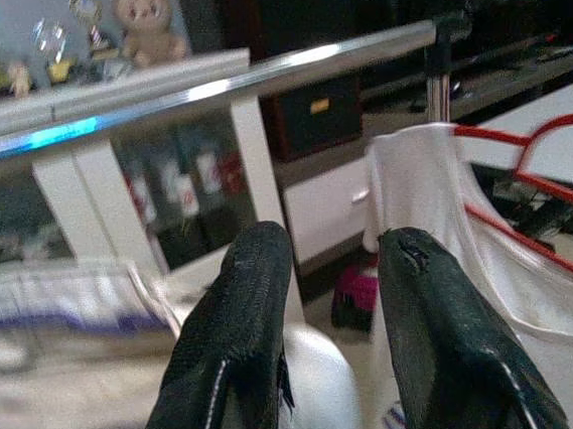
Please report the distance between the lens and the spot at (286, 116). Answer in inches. 36.0 inches
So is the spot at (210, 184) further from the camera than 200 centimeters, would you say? No
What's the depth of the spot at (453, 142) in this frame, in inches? 12.9 inches
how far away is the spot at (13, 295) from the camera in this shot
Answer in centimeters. 19.1 centimeters
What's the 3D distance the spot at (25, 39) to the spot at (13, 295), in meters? 0.969 meters
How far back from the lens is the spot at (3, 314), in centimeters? 18.6 centimeters
